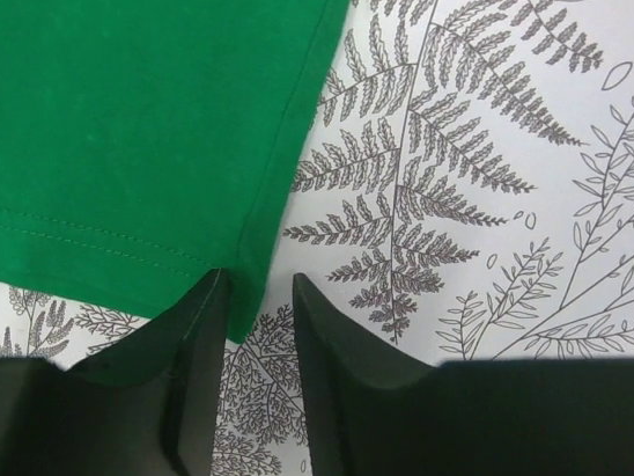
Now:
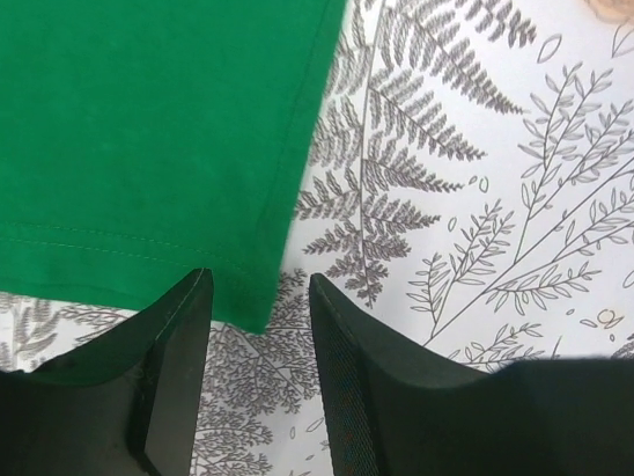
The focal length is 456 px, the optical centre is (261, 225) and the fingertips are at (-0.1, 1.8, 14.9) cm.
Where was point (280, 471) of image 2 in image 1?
out of view
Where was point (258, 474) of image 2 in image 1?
out of view
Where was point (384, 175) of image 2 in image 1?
[420, 203]
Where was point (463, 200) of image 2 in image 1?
[506, 236]
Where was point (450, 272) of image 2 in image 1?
[486, 313]
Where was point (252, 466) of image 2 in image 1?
out of view
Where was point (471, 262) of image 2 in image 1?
[510, 303]
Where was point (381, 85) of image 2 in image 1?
[422, 106]
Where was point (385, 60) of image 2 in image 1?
[429, 80]
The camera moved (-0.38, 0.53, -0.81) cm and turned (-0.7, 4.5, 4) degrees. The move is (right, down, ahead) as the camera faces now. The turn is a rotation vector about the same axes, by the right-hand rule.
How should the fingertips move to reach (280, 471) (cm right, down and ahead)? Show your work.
Same point in image 1: out of view, so can't triangulate
Estimated depth ≈ 18.8 cm
Right of the camera ≈ 0.8 cm
Down from the camera ≈ 10.3 cm
From the fingertips = (right, down, depth) - fingertips = (0.8, 10.3, 18.8) - (-0.1, 1.8, 14.9) = (0.9, 8.5, 3.9) cm
Is that point where the fingertips would close? no
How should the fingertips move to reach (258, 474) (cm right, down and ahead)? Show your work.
Same point in image 1: out of view, so can't triangulate
Estimated depth ≈ 18.8 cm
Right of the camera = (x - centre x) * depth / focal length = (258 - 261) * 18.8 / 456 = -0.1 cm
Down from the camera = (y - centre y) * depth / focal length = (474 - 225) * 18.8 / 456 = 10.3 cm
From the fingertips = (right, down, depth) - fingertips = (-0.1, 10.3, 18.8) - (-0.1, 1.8, 14.9) = (0.0, 8.5, 3.9) cm
Is that point where the fingertips would close? no
